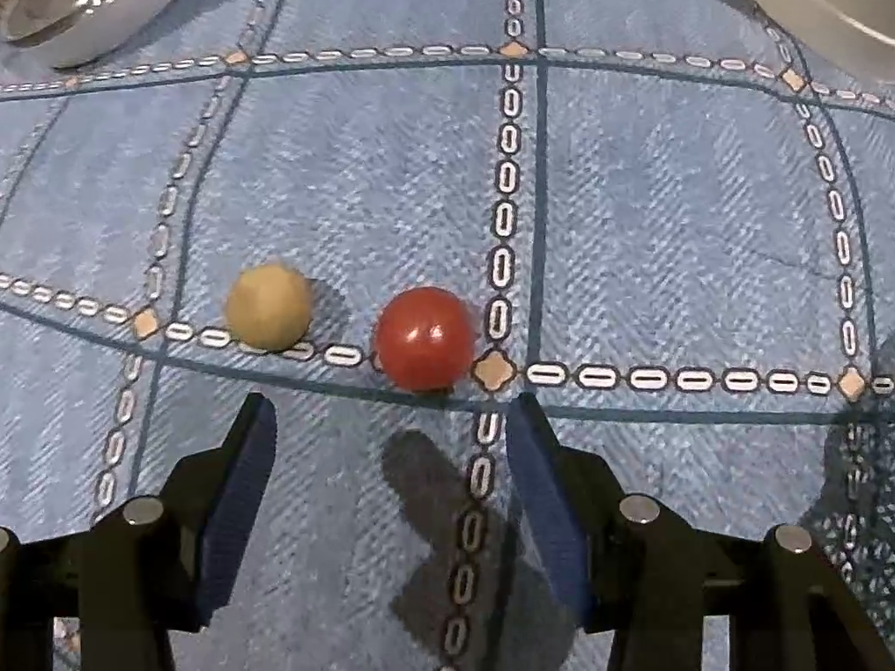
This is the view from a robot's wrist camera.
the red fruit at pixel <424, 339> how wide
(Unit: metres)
0.028 m
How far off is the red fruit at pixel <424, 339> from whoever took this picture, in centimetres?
14.5 cm
